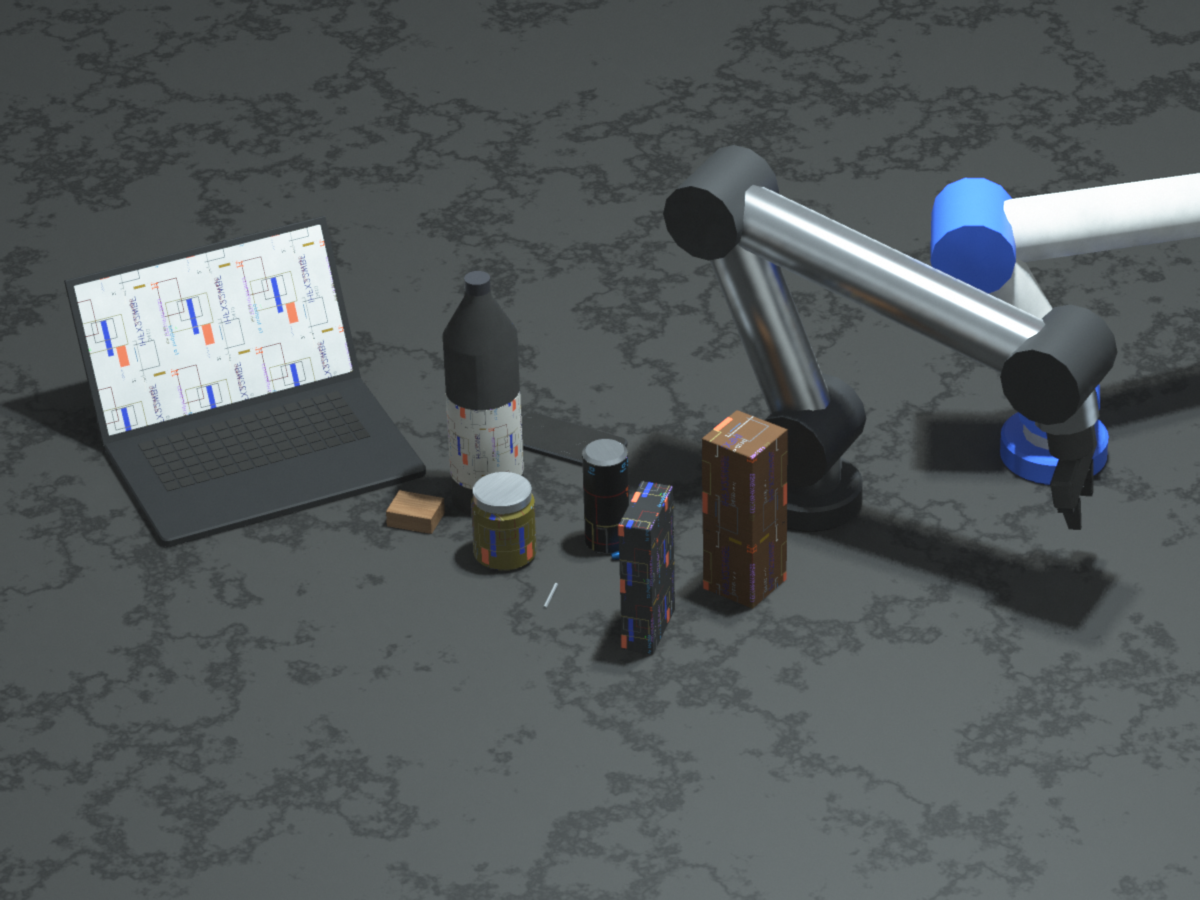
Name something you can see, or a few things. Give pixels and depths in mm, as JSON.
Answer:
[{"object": "laptop", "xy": [233, 383], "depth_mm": 4656}, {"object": "box", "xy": [744, 508], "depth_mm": 4244}]

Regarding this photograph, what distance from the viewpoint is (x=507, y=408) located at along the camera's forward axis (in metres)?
4.403

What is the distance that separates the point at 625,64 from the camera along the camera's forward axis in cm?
539.0

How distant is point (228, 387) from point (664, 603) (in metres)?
0.708

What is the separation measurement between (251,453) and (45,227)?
65.1 centimetres

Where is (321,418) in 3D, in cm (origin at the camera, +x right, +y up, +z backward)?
(-34.5, 3.9, -463.8)

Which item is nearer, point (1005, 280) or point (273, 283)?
point (1005, 280)

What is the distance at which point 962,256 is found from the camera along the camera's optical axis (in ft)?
14.249

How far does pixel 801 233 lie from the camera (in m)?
4.246

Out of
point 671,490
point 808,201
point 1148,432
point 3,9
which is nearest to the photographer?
point 671,490

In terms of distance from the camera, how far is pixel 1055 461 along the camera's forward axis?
4486 millimetres

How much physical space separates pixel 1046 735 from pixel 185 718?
3.135 ft

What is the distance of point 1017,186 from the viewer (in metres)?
5.083

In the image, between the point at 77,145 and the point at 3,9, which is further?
the point at 3,9

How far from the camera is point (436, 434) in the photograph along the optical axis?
462.7 centimetres

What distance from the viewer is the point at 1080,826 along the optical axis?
3.989m

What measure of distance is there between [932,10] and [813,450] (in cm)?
132.4

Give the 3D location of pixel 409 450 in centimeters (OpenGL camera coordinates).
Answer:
(-23.3, -0.1, -457.8)
